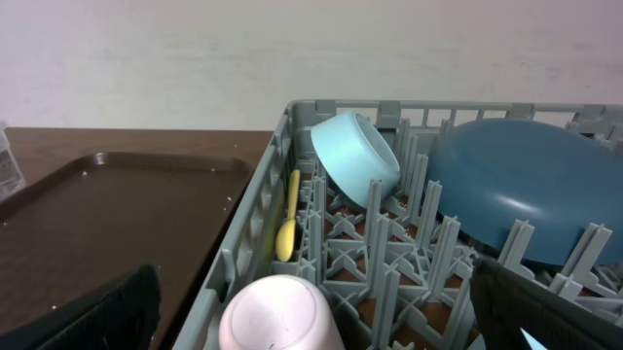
- Is the gap between the fingertips and the dark brown serving tray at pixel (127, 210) smaller than 60 centimeters?
- yes
